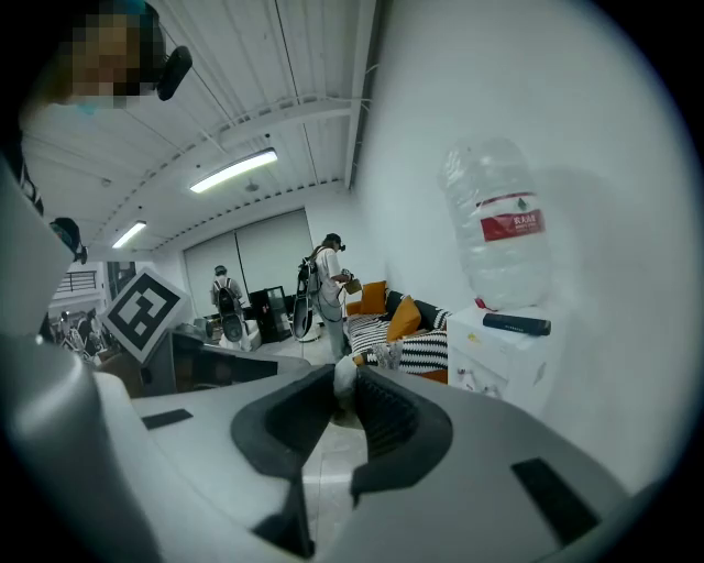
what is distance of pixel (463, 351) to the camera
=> approximately 44 centimeters
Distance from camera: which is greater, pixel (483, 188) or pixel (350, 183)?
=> pixel (350, 183)
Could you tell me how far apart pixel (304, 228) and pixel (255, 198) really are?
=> approximately 118 centimeters
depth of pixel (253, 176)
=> approximately 222 centimeters
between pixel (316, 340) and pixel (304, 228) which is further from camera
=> pixel (304, 228)
